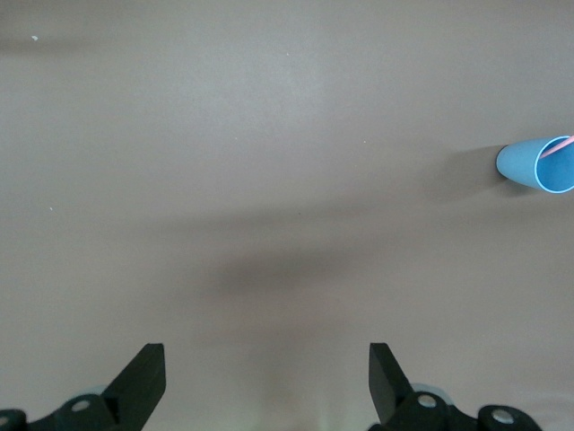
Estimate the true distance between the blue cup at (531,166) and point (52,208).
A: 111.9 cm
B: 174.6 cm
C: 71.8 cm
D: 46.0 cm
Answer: C
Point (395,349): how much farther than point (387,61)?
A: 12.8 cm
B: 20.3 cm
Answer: A
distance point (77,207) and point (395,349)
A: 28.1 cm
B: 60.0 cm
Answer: B
